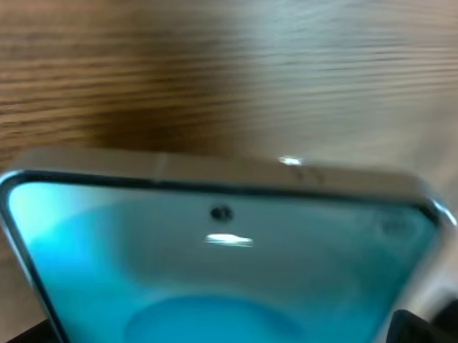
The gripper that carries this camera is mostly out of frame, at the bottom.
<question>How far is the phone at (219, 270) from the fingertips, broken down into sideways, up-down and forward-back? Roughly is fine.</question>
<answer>left by 2 mm, up by 32 mm, back by 17 mm</answer>
